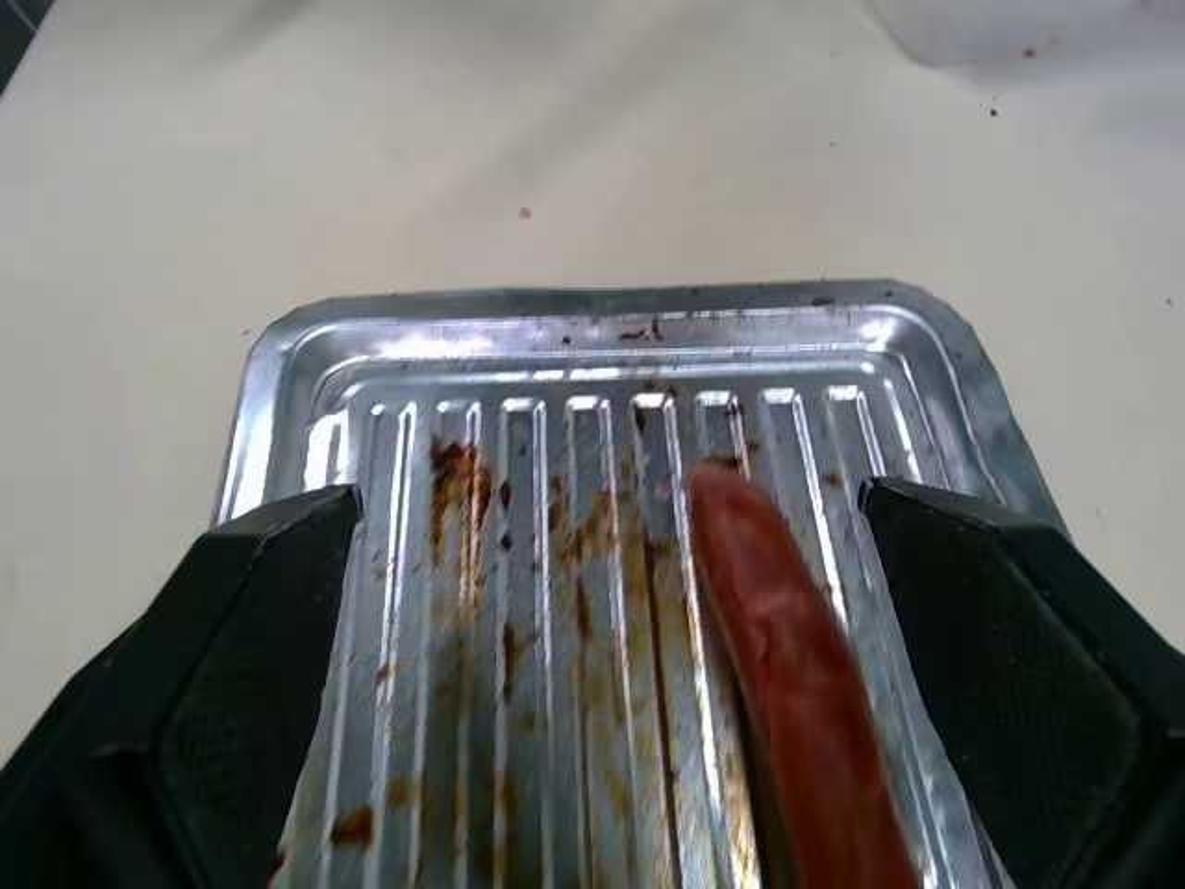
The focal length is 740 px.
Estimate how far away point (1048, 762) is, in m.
0.063
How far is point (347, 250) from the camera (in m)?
0.171
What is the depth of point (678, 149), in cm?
19.5
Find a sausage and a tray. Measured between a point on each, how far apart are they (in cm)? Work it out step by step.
Sausage: at (797, 667), depth ≈ 10.9 cm
Tray: at (532, 726), depth ≈ 11.7 cm
Gap in the image plane ≈ 4.2 cm
Depth gap = 11.7 − 10.9 = 0.8 cm
Total distance = √(gap in the image plane² + depth gap²) = √(4.2² + 0.8²) = 4.3 cm
